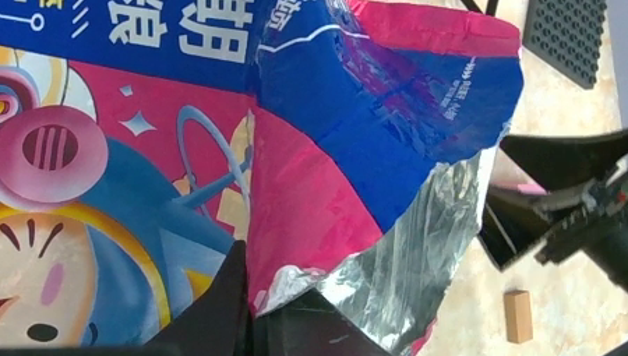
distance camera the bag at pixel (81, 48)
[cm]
15.5 centimeters

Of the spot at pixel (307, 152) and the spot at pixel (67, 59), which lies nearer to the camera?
The spot at pixel (307, 152)

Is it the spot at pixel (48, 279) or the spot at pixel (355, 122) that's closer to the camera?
The spot at pixel (355, 122)

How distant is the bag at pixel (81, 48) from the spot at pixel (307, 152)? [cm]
8.2 centimeters

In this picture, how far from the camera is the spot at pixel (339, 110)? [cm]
11.3 centimeters

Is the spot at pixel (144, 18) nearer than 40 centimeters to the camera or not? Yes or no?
Yes

